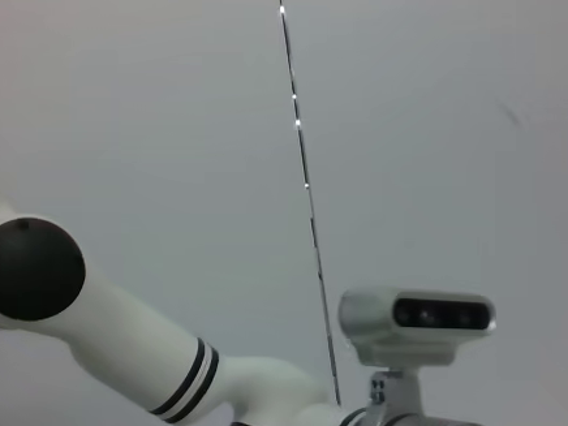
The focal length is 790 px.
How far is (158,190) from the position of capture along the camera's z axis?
810mm

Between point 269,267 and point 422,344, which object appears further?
point 269,267

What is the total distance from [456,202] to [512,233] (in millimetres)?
68

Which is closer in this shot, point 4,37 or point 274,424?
point 274,424

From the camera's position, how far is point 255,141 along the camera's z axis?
0.821 meters

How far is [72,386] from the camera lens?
79.1 cm

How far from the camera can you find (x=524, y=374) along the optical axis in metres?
0.820

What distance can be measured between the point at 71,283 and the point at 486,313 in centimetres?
25.1

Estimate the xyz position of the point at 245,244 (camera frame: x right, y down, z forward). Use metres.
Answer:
(-0.040, 0.032, 0.814)

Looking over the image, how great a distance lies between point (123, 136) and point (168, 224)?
0.101 meters

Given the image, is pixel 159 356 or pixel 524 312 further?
pixel 524 312

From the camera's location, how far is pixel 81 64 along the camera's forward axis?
0.811 metres

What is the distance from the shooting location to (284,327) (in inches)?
31.98

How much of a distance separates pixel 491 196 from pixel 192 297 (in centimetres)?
33.1

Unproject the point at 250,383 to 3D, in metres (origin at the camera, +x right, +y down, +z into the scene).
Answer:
(-0.022, 0.113, 0.520)

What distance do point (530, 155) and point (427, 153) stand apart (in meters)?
0.110

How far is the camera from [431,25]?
0.838 meters

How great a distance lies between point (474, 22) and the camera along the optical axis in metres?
0.841

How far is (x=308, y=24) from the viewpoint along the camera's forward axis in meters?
0.832

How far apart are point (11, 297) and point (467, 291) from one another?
50.7 centimetres

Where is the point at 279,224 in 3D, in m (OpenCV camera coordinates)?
(-0.005, 0.012, 0.818)
